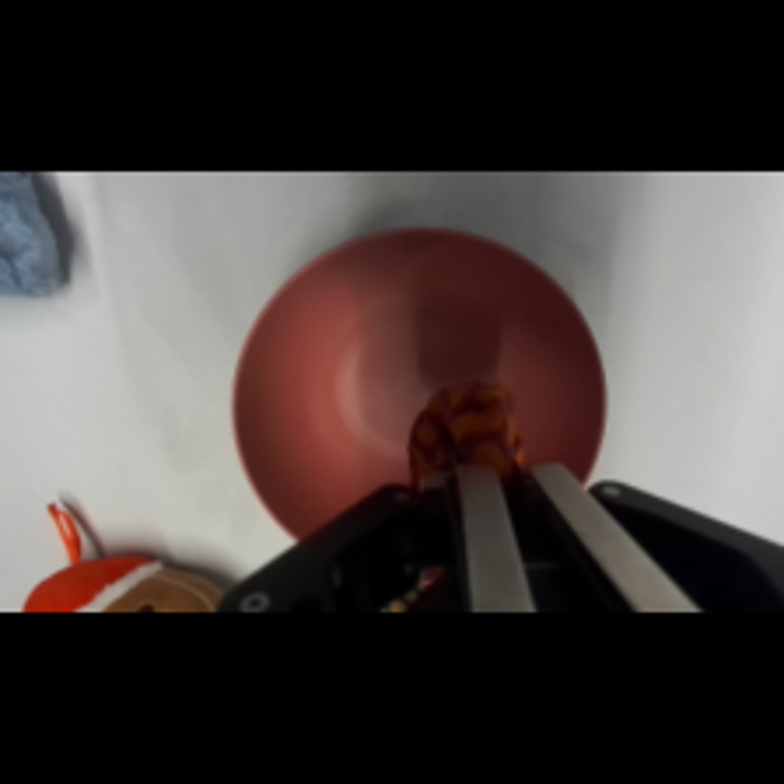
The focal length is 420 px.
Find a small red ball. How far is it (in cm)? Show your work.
Location: (460, 421)
Edge pixels: (409, 437), (514, 425)
Apparent size = sqrt((514 - 409)**2 + (437 - 425)**2) = 106 px
Actual size ~ 3.6 cm
Depth = focal length * actual size / apparent size = 420 * 3.6 / 106 = 14.3 cm
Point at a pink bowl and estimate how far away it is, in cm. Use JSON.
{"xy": [376, 358], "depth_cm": 23.7}
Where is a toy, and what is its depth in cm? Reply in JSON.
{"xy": [124, 582], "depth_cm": 24.8}
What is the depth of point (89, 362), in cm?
25.0
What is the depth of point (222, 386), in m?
0.253
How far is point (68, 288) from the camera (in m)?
0.239
